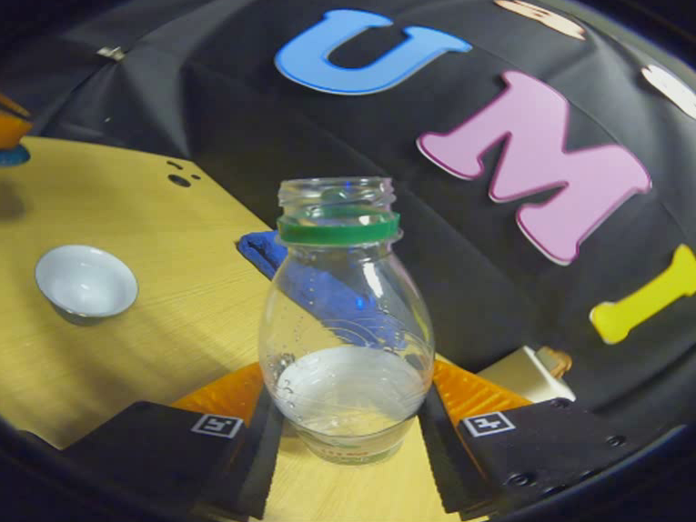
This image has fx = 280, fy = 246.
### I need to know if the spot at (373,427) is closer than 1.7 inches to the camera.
no

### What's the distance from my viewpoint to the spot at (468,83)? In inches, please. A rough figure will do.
roughly 12 inches

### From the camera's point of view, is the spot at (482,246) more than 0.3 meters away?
yes

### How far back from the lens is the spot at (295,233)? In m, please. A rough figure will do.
roughly 0.08 meters

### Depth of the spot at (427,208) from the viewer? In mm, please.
roughly 451 millimeters

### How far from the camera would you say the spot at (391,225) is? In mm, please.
roughly 85 millimeters

